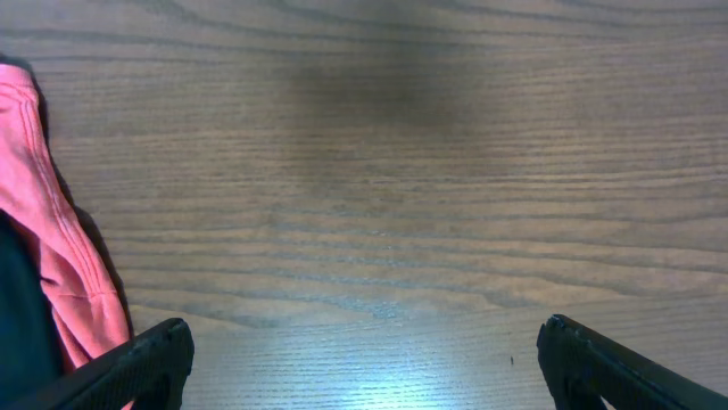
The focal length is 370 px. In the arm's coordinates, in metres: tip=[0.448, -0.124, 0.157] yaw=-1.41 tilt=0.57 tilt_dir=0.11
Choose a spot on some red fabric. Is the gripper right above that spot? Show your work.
Red fabric: at (76, 285)
Where the gripper would land: (356, 281)
Error right in the image: about -0.185 m
Error up in the image: about -0.004 m
Image right, in the arm's axes = (cos(yaw), sin(yaw)) = (cos(-1.41), sin(-1.41)) = (0.160, -0.987)
Image up, in the arm's axes = (-sin(yaw), cos(yaw)) = (0.987, 0.160)
Move = error right * image right + error up * image up = -0.185 * (0.160, -0.987) + (-0.004) * (0.987, 0.160) = (-0.034, 0.182) m
Goal = tip + move = (0.448, -0.124) + (-0.034, 0.182) = (0.414, 0.058) m
Distance to move = sqrt((-0.034)^2 + 0.182^2) = 0.185 m
Lined up (within 0.02 m)? 0.185 >= 0.02, so no
